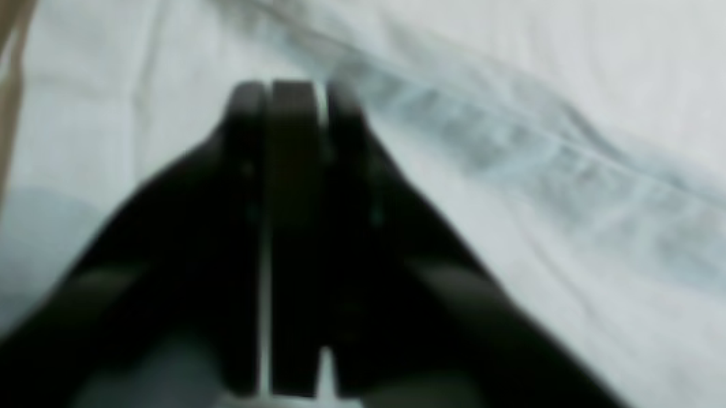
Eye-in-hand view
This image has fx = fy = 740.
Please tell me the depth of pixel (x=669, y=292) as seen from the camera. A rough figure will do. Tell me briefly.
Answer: The depth of pixel (x=669, y=292) is 25 cm.
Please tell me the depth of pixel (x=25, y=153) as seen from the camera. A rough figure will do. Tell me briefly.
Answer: The depth of pixel (x=25, y=153) is 16 cm.
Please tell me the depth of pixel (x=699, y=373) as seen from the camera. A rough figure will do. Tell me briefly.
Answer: The depth of pixel (x=699, y=373) is 25 cm.
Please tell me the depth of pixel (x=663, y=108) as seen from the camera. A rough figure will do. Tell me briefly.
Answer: The depth of pixel (x=663, y=108) is 29 cm.
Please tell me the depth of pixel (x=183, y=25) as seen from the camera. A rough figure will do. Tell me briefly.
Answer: The depth of pixel (x=183, y=25) is 18 cm.
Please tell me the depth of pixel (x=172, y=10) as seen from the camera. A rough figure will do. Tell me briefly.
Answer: The depth of pixel (x=172, y=10) is 18 cm.
